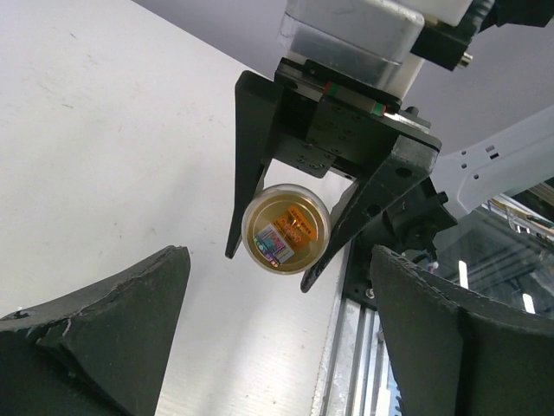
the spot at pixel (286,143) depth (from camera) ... 8.6 inches
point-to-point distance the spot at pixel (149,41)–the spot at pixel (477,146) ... 20.5 inches
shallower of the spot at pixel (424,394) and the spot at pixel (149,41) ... The spot at pixel (424,394)
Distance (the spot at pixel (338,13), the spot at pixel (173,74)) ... 19.8 inches
